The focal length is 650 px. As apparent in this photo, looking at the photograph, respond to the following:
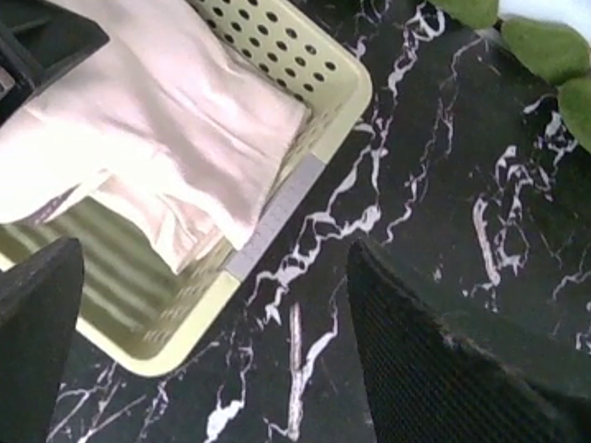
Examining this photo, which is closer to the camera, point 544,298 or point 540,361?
point 540,361

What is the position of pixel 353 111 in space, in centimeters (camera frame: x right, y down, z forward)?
(3.1, -6.2, 36.0)

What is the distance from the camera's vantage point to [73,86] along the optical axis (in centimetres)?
30.2

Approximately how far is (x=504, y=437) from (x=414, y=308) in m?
0.032

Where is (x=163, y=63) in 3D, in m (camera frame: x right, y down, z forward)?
(-0.075, -0.090, 0.358)

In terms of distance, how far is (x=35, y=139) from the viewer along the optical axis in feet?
0.939

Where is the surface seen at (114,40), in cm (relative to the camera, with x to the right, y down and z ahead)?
(-10.0, -10.0, 34.3)

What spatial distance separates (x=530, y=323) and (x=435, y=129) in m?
0.153

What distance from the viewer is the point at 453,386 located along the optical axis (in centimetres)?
8.9

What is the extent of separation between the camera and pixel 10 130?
0.281 meters

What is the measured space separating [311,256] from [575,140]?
249mm

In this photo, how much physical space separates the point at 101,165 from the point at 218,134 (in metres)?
0.081

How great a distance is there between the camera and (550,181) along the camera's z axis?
51.3cm

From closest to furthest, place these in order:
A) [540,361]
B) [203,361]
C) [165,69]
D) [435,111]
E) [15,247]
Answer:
[540,361]
[15,247]
[165,69]
[203,361]
[435,111]

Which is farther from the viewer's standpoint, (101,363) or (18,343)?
(101,363)

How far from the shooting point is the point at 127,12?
13.83 inches

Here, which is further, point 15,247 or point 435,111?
point 435,111

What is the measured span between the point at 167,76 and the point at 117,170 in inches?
2.98

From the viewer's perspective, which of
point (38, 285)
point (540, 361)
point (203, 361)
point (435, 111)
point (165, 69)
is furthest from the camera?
point (435, 111)

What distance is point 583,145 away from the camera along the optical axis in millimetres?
517

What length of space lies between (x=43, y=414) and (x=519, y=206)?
438 millimetres

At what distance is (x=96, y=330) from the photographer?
292mm

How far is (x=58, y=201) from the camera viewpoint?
30.0cm
